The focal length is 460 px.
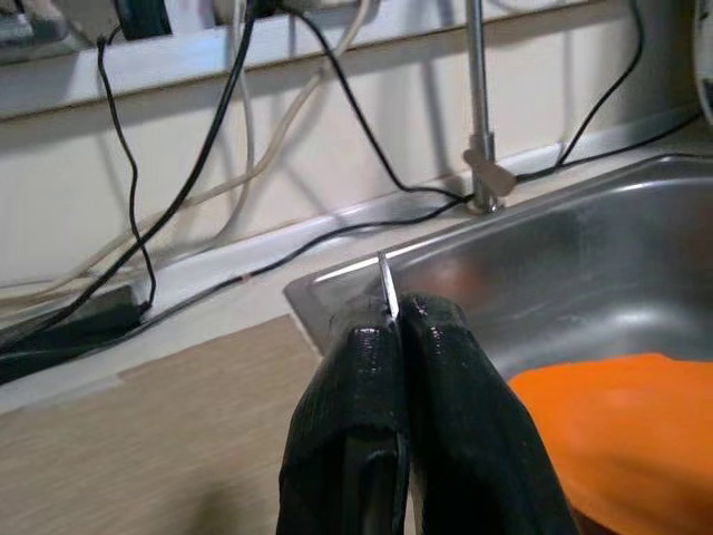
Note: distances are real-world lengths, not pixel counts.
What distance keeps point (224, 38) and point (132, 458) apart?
0.34 metres

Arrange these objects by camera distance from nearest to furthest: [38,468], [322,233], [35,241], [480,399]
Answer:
[480,399] < [38,468] < [35,241] < [322,233]

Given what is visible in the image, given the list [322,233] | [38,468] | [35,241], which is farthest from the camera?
[322,233]

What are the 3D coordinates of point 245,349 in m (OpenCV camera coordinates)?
(-0.092, 0.059, 0.355)

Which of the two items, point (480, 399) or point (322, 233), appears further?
point (322, 233)

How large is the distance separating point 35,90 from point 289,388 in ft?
1.03

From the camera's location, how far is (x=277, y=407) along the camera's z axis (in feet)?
0.94

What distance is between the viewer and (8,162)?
384mm

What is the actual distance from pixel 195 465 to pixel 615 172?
561 millimetres

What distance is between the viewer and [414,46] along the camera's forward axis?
0.49 m

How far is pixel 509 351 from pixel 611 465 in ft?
0.66

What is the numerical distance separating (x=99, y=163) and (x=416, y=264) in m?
0.31

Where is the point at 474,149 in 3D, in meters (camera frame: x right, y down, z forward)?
(0.126, -0.139, 0.501)

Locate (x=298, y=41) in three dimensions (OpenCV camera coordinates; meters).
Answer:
(-0.059, -0.217, 0.414)

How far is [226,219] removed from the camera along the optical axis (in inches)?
18.82

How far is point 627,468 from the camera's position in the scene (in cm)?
33.1

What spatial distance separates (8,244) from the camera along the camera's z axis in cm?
40.5

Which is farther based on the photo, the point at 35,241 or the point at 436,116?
the point at 436,116

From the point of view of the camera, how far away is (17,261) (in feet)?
1.35

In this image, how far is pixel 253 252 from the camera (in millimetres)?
487

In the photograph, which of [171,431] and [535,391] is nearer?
[171,431]

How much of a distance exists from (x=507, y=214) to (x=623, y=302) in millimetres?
204

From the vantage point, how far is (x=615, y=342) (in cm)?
54.3
